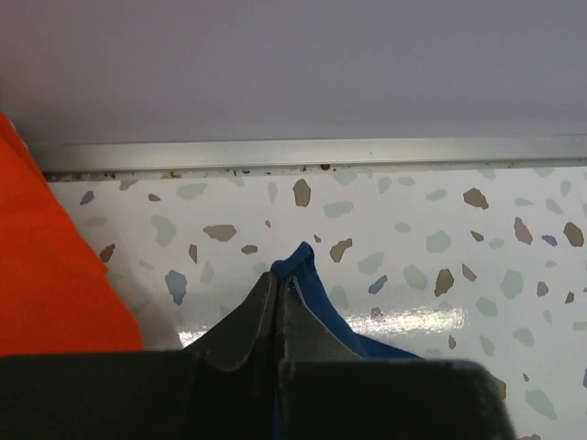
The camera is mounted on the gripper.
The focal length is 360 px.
### Between point x=16, y=267 and point x=337, y=296, how far is it, in cm?
approximately 17.4 centimetres

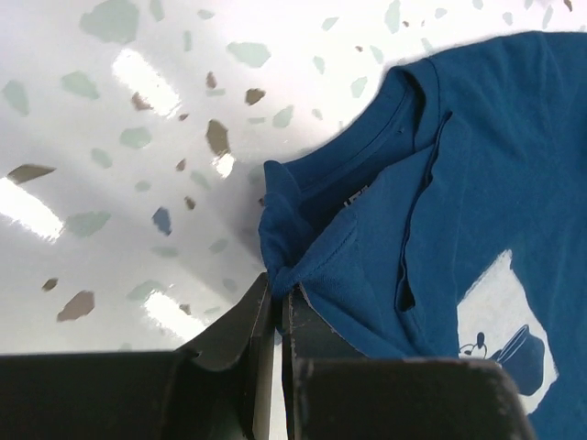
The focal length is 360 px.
### Between point x=209, y=104 and point x=249, y=129, how far is it, in cm?
approximately 2.6 centimetres

